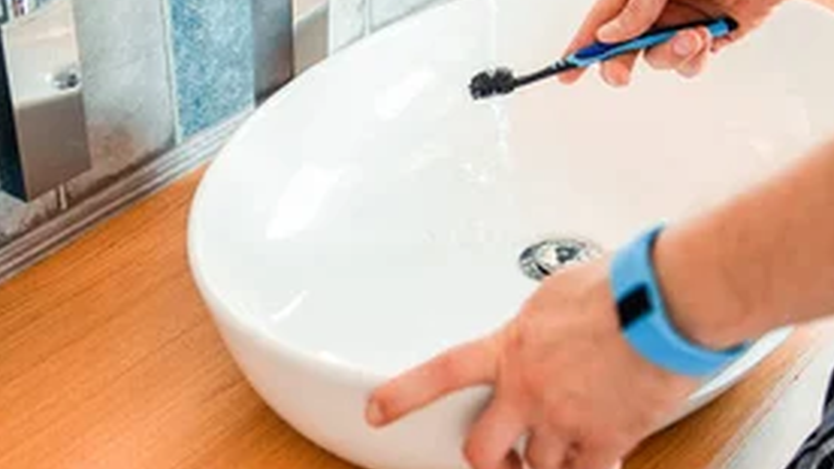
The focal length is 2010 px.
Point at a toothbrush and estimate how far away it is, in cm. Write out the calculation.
Pixel: (590, 55)
Edge pixels: (472, 89), (729, 19)
Apparent span = √((729 − 472)² + (89 − 19)²) = 266 px
Actual span ≈ 17.5 cm
Depth = focal length × actual span / apparent span = 2010 × 17.5 / 266 = 132.2 cm
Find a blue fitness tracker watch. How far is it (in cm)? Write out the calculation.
Pixel: (654, 316)
Edge pixels: (617, 252), (699, 376)
Apparent span = √((699 − 617)² + (376 − 252)²) = 149 px
Actual span ≈ 7.0 cm
Depth = focal length × actual span / apparent span = 2010 × 7.0 / 149 = 94.4 cm
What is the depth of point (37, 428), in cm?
115.7
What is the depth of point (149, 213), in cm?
136.1
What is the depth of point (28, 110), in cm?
117.6
